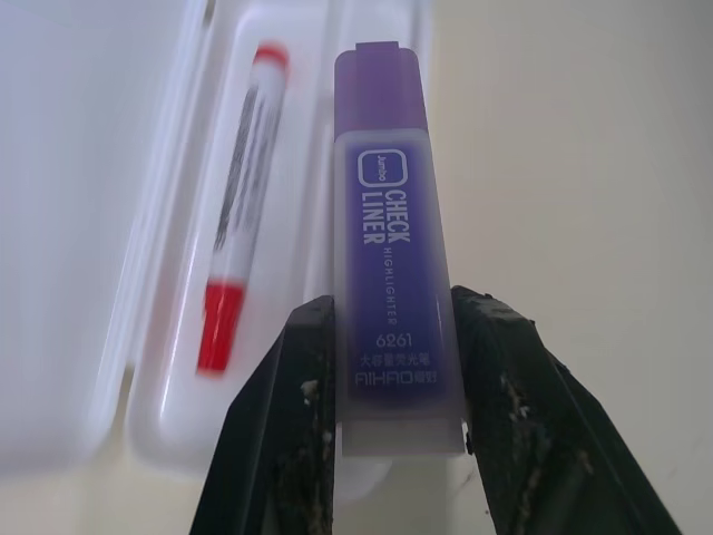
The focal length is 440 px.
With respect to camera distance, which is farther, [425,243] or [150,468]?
[150,468]

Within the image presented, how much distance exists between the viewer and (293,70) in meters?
0.178

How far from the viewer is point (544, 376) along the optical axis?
0.065m

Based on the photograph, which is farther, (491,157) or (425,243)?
(491,157)

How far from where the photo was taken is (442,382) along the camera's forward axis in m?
0.079

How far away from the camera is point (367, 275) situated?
8.7cm

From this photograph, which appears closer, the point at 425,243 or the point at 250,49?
the point at 425,243

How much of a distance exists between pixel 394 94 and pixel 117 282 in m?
0.114

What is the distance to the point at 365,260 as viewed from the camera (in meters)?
0.088

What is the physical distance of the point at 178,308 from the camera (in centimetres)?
15.8

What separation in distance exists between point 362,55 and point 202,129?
0.266ft

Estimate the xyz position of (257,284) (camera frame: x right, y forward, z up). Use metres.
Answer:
(-0.035, 0.159, -0.006)

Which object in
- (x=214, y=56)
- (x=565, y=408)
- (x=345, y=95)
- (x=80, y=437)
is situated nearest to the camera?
(x=565, y=408)

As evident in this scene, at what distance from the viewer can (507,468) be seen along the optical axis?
68mm

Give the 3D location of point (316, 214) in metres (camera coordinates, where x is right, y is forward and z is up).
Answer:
(-0.015, 0.164, 0.020)

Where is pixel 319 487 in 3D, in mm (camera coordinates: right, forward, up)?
(-6, 64, -32)

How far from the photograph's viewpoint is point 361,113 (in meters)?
0.106

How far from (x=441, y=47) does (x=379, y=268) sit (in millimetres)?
133

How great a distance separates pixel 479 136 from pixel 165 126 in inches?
4.67

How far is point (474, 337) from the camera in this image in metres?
0.078

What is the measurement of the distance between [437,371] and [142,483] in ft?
0.411

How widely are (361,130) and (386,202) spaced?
0.022 m

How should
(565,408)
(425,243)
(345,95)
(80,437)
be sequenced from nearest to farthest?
1. (565,408)
2. (425,243)
3. (345,95)
4. (80,437)
